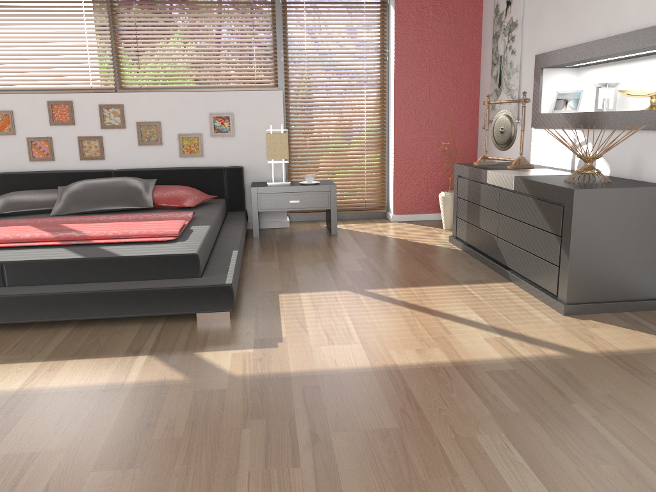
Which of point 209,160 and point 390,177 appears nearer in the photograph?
point 209,160

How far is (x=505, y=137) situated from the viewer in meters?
3.87

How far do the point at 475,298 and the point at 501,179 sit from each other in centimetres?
84

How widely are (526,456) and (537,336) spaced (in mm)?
971

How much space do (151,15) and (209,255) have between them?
2.67 m

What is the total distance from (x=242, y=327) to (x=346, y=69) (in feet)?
10.7

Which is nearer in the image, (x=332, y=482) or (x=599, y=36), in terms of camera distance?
(x=332, y=482)

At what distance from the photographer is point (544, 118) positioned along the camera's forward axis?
398 centimetres

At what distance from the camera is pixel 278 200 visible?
183 inches

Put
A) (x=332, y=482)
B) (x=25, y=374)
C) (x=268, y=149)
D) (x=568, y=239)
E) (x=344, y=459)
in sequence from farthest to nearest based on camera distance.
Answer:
(x=268, y=149)
(x=568, y=239)
(x=25, y=374)
(x=344, y=459)
(x=332, y=482)

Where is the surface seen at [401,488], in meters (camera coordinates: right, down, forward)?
(0.19, 0.63, 1.48)

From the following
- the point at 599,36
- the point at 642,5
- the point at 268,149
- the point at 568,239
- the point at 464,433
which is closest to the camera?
the point at 464,433

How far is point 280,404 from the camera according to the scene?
1.93 m

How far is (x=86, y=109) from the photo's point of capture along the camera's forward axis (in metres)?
4.76

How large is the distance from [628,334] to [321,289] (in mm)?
1544

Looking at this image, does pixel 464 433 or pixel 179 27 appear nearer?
pixel 464 433

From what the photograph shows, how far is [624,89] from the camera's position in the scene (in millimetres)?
3516

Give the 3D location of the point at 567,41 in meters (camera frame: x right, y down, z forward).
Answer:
(1.55, -1.32, 3.67)

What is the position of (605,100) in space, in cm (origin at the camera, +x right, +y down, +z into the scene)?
(171, -90, 351)

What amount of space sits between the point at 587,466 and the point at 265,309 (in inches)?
68.0

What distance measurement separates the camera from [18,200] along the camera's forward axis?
13.5 ft

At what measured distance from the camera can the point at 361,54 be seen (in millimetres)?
5236

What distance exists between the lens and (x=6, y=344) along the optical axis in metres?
2.50
